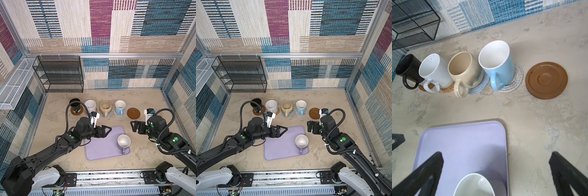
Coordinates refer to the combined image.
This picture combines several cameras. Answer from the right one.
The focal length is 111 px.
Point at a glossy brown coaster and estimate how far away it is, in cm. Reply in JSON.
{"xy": [546, 80], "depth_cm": 31.3}
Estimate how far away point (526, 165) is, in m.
0.259
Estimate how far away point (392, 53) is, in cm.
68.6
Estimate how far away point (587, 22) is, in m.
0.345
